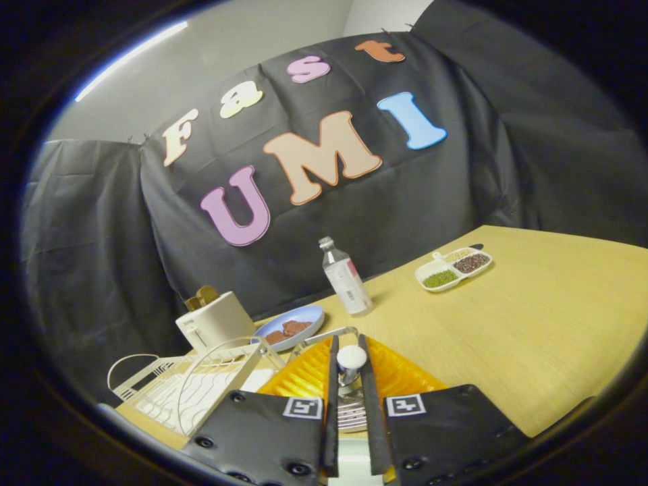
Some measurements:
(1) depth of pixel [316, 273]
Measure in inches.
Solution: about 33.1 in
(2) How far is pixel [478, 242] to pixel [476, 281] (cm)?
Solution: about 23.5 cm
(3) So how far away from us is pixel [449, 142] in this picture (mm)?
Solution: about 613 mm
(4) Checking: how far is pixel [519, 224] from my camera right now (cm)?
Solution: about 55.2 cm
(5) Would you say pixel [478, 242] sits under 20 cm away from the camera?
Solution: no
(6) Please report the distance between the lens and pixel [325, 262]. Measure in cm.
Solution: about 44.4 cm
